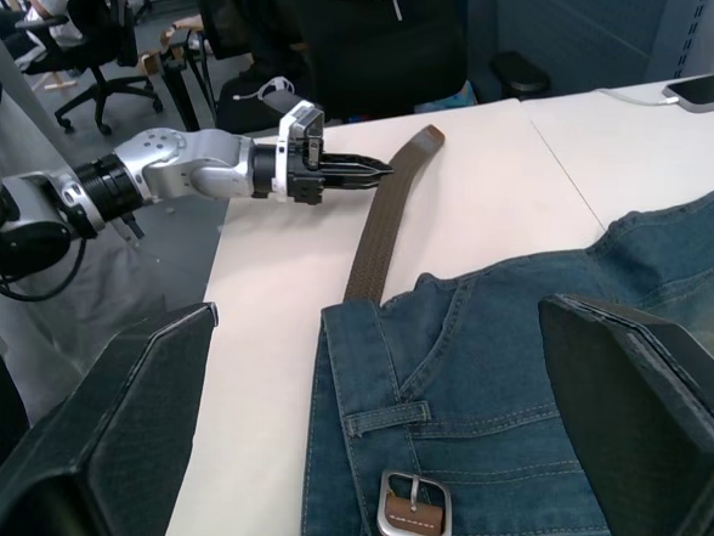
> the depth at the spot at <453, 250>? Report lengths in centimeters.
That's 45.9 centimeters.
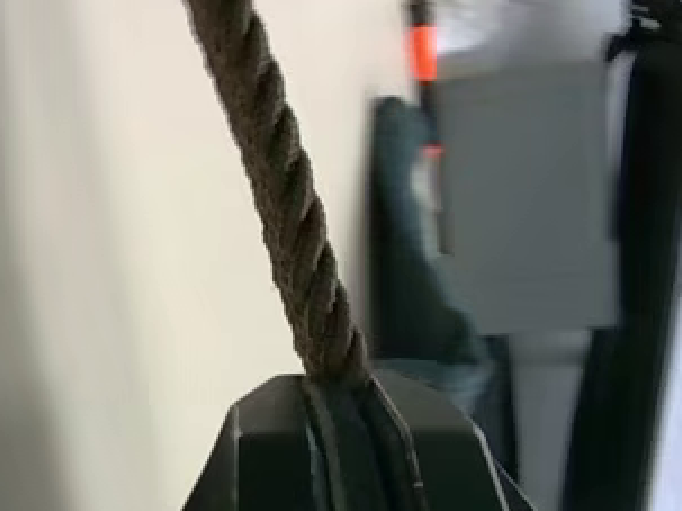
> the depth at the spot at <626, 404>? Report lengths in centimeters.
That's 72.5 centimeters.
